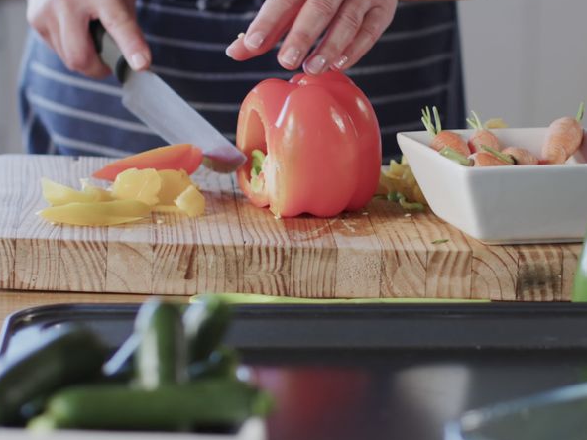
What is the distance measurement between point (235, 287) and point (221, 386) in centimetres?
55

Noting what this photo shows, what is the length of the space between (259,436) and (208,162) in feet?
2.68

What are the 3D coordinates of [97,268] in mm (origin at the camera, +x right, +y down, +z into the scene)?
(-186, 46, 1271)

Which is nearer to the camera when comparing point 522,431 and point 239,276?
point 522,431

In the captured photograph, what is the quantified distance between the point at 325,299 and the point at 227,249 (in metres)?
0.10

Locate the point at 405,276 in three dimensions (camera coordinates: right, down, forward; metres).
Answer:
(0.11, 0.05, 1.26)

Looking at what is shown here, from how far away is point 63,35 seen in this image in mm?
1602

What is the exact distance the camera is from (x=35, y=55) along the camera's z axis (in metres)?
1.98

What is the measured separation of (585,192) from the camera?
1253 mm

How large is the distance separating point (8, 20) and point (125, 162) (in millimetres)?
1502

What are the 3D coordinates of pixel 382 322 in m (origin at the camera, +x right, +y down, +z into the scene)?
(0.07, 0.08, 1.02)

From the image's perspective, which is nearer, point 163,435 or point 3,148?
point 163,435

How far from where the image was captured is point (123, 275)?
1.27m

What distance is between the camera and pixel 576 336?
1.00m

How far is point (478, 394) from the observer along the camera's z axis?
0.91m

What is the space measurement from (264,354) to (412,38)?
3.33 feet

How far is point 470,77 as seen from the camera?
12.4 ft

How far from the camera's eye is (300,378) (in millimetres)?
929

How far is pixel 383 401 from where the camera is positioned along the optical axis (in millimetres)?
886

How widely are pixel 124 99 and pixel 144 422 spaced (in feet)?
2.99

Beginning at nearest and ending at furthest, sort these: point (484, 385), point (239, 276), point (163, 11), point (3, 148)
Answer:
point (484, 385)
point (239, 276)
point (163, 11)
point (3, 148)

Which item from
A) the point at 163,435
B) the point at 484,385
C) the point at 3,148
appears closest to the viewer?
the point at 163,435

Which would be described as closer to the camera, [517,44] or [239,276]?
[239,276]
